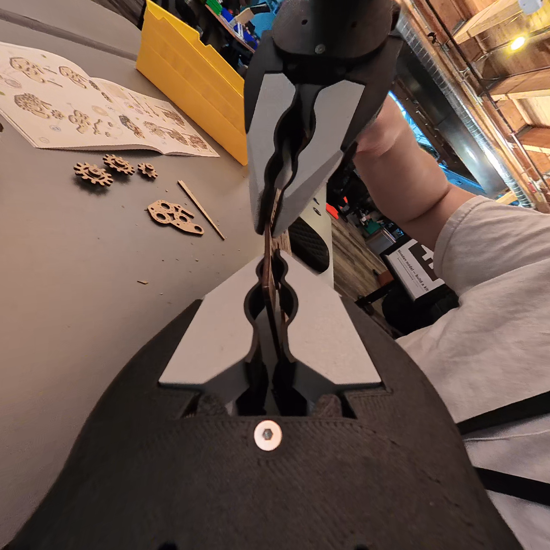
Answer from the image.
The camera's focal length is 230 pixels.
Query: Could you check which is nearer to the camera, the surface at [302, 12] or the loose plate at [172, 214]?
Result: The surface at [302, 12] is the nearer one.
Query: So how far away from us is the surface at [432, 182] in this picture?
Result: Somewhere near 32.9 cm.
Query: nearer the camera? the stick at [201, 209] or the yellow bin at [190, 74]
Result: Going with the stick.
Query: In three-dimensional space, how far apart are the surface at [78, 16] and the stick at [201, 209]?
Result: That's roughly 46.0 cm.
Query: Now determine: the booklet at [89, 107] or the surface at [409, 359], which is farther from the camera?
Result: It's the booklet at [89, 107].
Query: Range to the surface at [174, 176]?
Result: Depth: 32.1 cm.
Query: Checking: how far is the surface at [428, 173] from my camera right now?
Result: Looks like 31.6 cm.
Query: Range to the surface at [78, 16]?
Result: Approximately 41.2 cm.
